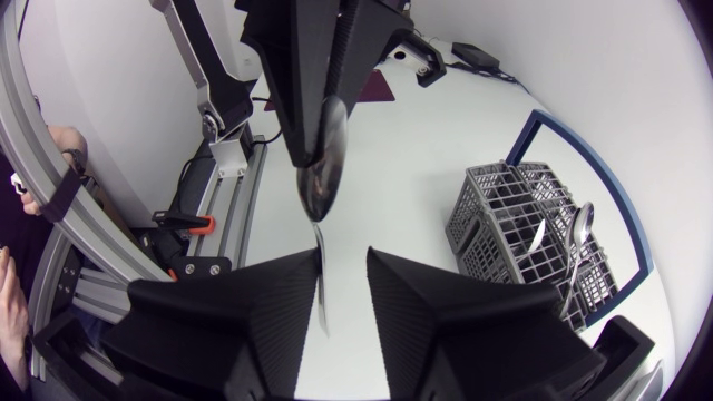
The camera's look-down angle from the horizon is 49 deg.
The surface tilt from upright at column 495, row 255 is 5 deg.
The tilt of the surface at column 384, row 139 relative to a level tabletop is 0 deg.
